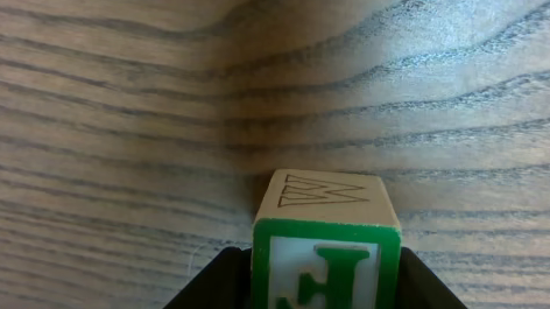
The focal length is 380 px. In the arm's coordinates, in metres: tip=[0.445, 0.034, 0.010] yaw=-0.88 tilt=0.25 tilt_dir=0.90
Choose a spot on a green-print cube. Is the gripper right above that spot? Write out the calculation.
Green-print cube: pixel (328, 233)
Spot straight below the gripper: (303, 269)
Error right in the picture ≈ 0.006 m
Error up in the picture ≈ 0.017 m
Picture right, in the arm's axes = (cos(yaw), sin(yaw)) = (cos(-0.88), sin(-0.88)) = (0.637, -0.771)
Picture up, in the arm's axes = (-sin(yaw), cos(yaw)) = (0.771, 0.637)
Move = error right · picture right + error up · picture up = 0.006 · (0.637, -0.771) + 0.017 · (0.771, 0.637) = (0.017, 0.006) m
New position = tip + move = (0.445, 0.034) + (0.017, 0.006) = (0.462, 0.040) m
Distance to move = √(0.017² + 0.006²) = 0.018 m
Lined up (within 0.02 m)? 0.018 < 0.02, so yes
